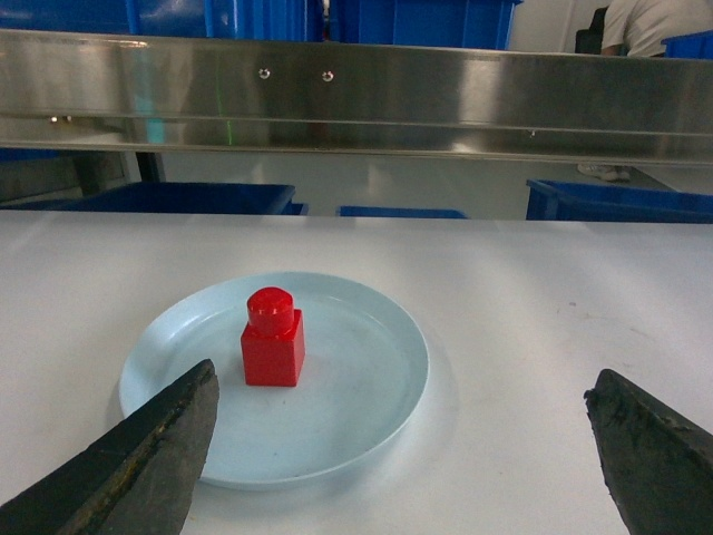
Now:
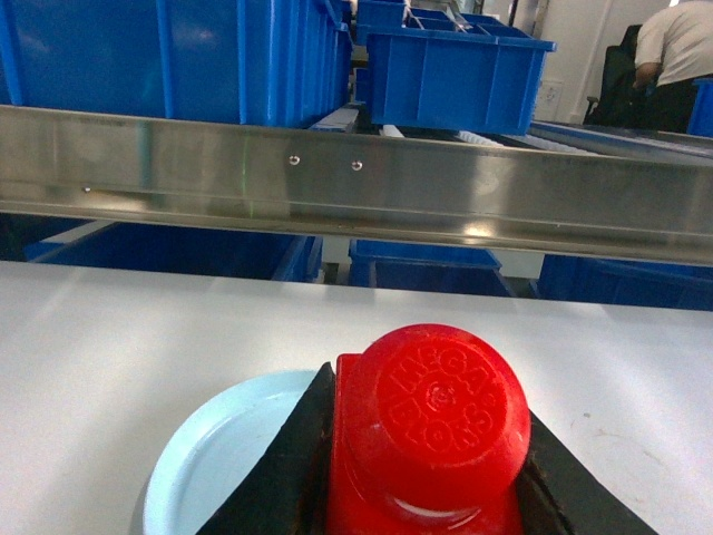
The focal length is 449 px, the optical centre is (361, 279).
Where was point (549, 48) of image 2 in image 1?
[518, 0]
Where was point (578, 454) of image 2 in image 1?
[567, 333]
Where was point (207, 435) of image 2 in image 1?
[188, 329]
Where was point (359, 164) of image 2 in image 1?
[330, 74]
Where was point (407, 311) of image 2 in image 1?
[387, 232]
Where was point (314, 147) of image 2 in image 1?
[284, 58]
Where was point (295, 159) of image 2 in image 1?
[265, 73]
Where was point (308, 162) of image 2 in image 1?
[279, 75]
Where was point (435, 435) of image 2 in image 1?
moved
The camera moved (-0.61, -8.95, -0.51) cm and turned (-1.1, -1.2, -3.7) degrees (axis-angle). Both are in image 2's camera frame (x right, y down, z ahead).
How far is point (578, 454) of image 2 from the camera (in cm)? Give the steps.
Same point in image 1: (567, 333)
Lens distortion: small
Corrected for the turn = (567, 333) rotated by (1.1, 1.2, 3.7) degrees = (574, 338)
Shift in y = 338 − 454 = -116 px
Pixels from centre = 338 − 279 = 59 px
Depth = (focal length × move down − pixels from centre × move ahead) ÷ shift = (449 × (-8.95) − 59 × (-0.51)) ÷ (-116) = (-4018.55 − (-30.09)) ÷ (-116) = -3988.46 ÷ (-116) = 34.4 cm
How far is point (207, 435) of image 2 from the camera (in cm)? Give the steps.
Same point in image 1: (188, 329)
Lens distortion: small
Corrected for the turn = (188, 329) rotated by (1.1, 1.2, 3.7) degrees = (196, 309)
Shift in y = 309 − 435 = -126 px
Pixels from centre = 309 − 279 = 30 px
Depth = (focal length × move down − pixels from centre × move ahead) ÷ shift = (449 × (-8.95) − 30 × (-0.51)) ÷ (-126) = (-4018.55 − (-15.3)) ÷ (-126) = -4003.25 ÷ (-126) = 31.8 cm
